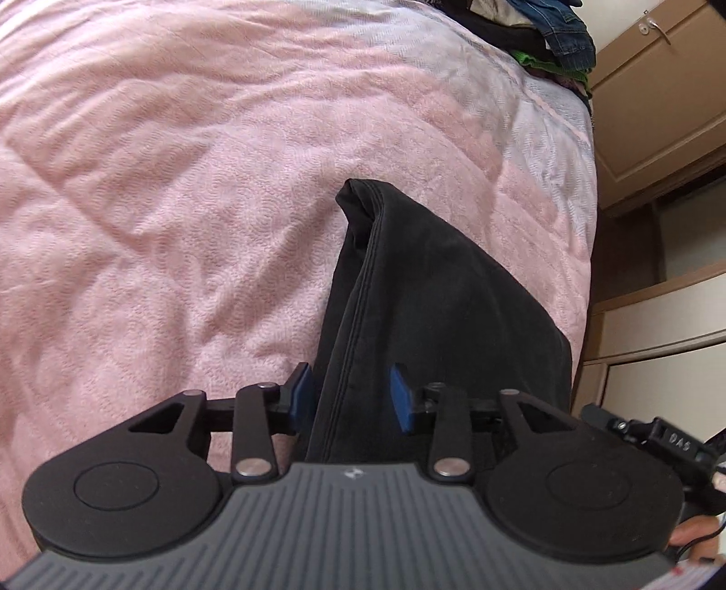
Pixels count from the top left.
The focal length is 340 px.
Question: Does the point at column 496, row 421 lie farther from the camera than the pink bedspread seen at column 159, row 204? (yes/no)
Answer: no

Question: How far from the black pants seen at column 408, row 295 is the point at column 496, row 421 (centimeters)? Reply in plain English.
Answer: The actual distance between the point at column 496, row 421 and the black pants seen at column 408, row 295 is close to 13.3 centimeters.

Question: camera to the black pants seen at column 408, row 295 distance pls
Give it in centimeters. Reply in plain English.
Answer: From where the picture was taken, the black pants seen at column 408, row 295 is about 21.5 centimeters away.

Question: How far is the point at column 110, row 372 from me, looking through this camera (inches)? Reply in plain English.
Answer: The distance from the camera to the point at column 110, row 372 is 7.4 inches.

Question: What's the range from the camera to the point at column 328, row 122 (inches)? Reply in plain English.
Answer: The depth of the point at column 328, row 122 is 11.9 inches.

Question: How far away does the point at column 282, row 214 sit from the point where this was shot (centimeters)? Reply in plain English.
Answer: Seen from the camera, the point at column 282, row 214 lies at a depth of 26.1 centimeters.

